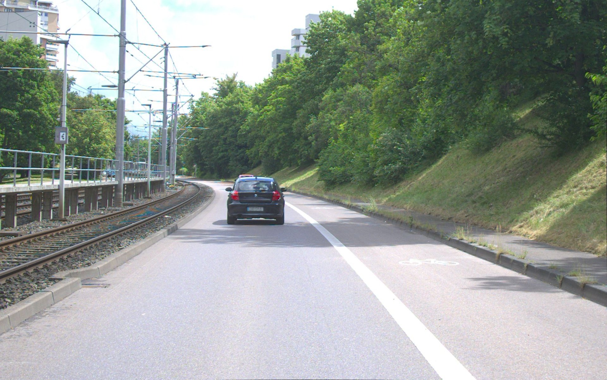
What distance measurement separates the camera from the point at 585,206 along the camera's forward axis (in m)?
23.2

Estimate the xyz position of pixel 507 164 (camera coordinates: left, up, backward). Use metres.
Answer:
(-7.08, 0.73, -37.24)

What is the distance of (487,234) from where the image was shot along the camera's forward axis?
24672mm

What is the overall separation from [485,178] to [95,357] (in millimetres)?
29391

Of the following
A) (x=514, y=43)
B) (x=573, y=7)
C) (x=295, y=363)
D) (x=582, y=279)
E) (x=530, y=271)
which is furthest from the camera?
(x=573, y=7)

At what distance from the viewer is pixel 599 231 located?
65.9 ft

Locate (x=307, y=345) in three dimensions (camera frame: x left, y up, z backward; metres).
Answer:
(-0.05, -1.43, -9.85)

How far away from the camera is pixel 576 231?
21.2 metres

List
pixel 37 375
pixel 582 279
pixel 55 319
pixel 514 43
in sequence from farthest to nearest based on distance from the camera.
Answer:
pixel 514 43
pixel 582 279
pixel 55 319
pixel 37 375

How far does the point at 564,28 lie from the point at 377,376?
21306mm

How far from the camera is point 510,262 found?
59.5 feet

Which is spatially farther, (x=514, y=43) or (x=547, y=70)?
(x=547, y=70)

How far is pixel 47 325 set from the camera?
1084cm

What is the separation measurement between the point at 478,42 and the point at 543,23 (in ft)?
7.01

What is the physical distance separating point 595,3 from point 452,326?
21915 millimetres

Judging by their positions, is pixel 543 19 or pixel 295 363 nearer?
pixel 295 363

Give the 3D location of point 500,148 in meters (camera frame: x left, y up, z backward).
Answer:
(-7.67, 1.46, -41.76)

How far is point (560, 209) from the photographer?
24398 millimetres

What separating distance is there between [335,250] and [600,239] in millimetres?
5380

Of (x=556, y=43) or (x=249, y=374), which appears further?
(x=556, y=43)

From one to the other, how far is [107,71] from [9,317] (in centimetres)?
3831

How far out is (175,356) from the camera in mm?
9135

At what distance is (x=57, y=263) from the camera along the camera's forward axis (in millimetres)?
17807
